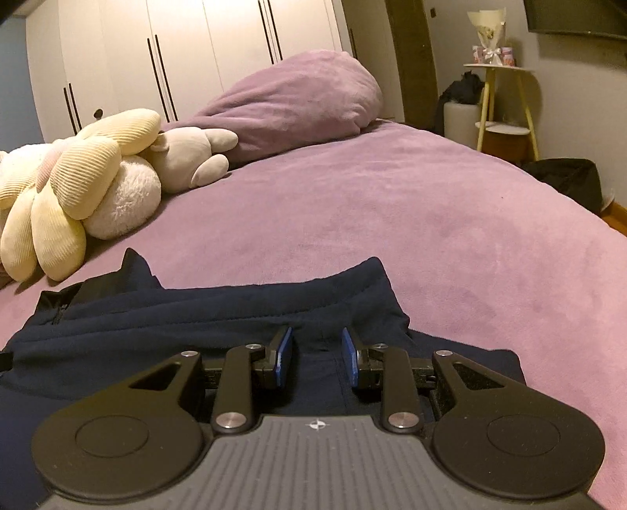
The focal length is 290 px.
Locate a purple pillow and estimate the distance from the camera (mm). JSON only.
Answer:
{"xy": [298, 102], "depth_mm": 565}

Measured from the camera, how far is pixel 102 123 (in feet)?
1.37

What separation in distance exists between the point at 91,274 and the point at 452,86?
7.751 feet

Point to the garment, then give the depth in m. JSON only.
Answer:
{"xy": [196, 314], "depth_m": 0.145}

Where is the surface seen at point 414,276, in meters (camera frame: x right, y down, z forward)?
(0.066, 0.007, 0.193)

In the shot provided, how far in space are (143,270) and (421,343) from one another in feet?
0.66

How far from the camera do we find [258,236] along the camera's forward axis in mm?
294

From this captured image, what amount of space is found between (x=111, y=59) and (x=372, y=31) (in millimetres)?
2890

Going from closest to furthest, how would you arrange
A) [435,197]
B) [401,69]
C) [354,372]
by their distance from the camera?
1. [354,372]
2. [435,197]
3. [401,69]

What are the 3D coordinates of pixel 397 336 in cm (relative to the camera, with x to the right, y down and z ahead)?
(3.8, 3.4, 13.4)

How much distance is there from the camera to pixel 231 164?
0.61 m

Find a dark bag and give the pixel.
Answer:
(564, 181)

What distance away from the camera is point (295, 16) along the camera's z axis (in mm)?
1382

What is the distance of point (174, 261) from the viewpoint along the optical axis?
0.973 feet

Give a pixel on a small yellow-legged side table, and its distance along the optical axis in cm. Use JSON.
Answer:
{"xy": [506, 106], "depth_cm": 145.0}

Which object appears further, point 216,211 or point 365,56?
point 365,56

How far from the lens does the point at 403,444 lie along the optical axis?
0.158 ft

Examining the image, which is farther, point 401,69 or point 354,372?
point 401,69

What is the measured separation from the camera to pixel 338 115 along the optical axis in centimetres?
57.1

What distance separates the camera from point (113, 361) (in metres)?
0.12

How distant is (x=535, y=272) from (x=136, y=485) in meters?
0.23
